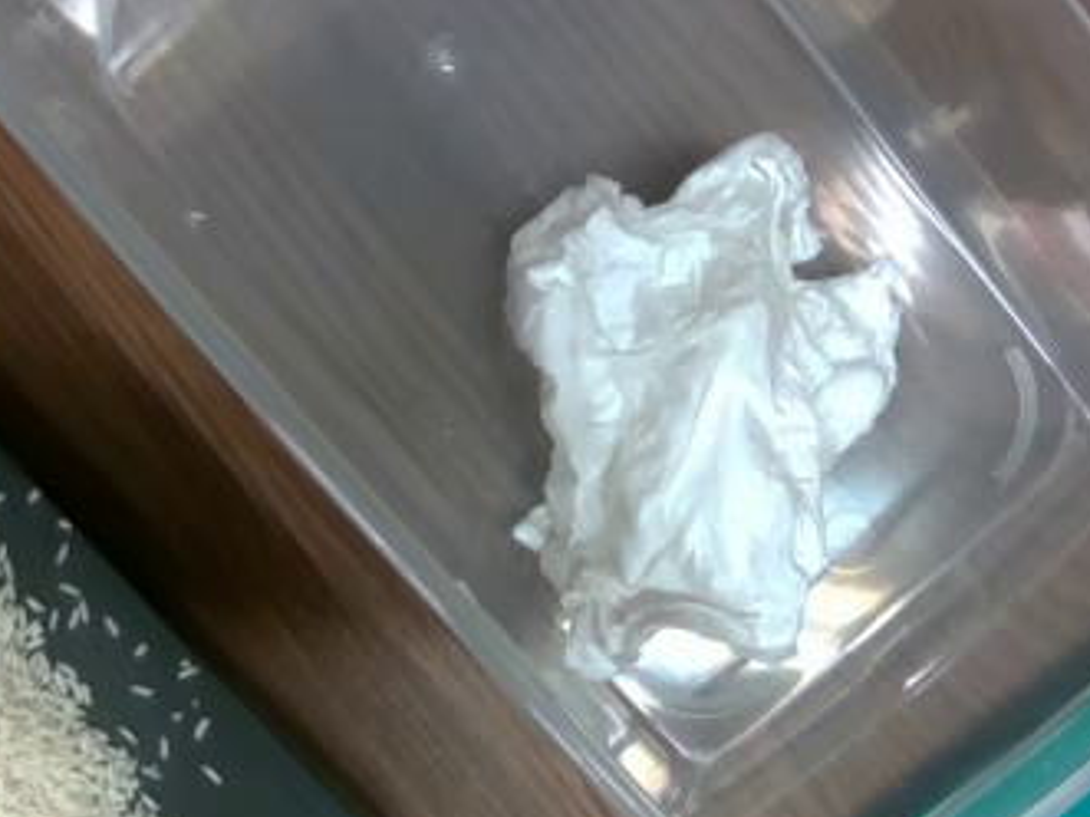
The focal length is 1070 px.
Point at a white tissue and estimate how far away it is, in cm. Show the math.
Pixel: (719, 360)
Edges: (701, 171), (713, 638)
Size in pixels = sqrt((713 - 701)^2 + (638 - 171)^2) = 467 px
Physical size: about 11.5 cm
Depth = focal length * physical size / size in pixels = 1070 * 11.5 / 467 = 26.3 cm
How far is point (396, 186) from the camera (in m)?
0.302
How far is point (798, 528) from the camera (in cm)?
26.6
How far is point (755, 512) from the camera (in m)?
0.264
